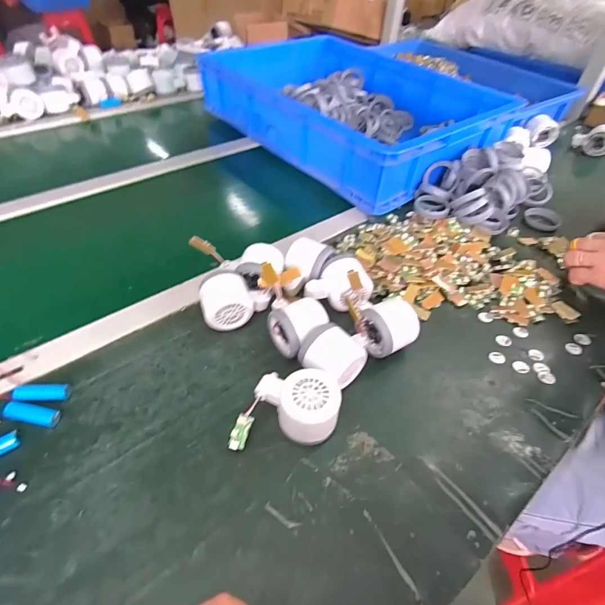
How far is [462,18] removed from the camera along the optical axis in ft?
3.781

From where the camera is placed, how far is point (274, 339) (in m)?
0.453

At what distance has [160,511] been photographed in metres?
0.330

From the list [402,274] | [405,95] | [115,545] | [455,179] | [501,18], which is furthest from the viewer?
[501,18]

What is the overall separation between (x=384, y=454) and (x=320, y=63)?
1.024m

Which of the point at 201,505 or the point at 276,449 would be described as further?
the point at 276,449

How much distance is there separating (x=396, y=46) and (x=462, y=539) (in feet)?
4.193

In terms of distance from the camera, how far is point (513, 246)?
2.008 ft

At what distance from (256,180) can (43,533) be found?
0.695 meters

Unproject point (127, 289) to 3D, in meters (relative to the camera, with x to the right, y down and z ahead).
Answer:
(-0.372, -0.028, 0.805)

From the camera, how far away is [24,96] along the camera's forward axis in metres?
0.836

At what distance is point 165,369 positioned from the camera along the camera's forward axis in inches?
16.89

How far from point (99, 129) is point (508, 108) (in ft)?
3.033

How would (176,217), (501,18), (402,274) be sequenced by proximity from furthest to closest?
(501,18) > (176,217) > (402,274)

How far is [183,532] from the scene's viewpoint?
32.2 centimetres

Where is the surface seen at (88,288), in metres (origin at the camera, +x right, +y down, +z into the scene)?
(-0.432, -0.029, 0.765)

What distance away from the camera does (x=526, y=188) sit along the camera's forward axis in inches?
24.72

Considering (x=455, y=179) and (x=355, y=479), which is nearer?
(x=355, y=479)

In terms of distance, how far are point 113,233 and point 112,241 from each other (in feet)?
0.055

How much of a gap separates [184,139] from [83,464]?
0.967 metres

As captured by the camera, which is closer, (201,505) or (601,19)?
(201,505)

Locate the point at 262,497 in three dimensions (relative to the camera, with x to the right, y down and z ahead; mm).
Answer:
(-36, 176, 343)

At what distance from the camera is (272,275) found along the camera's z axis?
45.8 centimetres
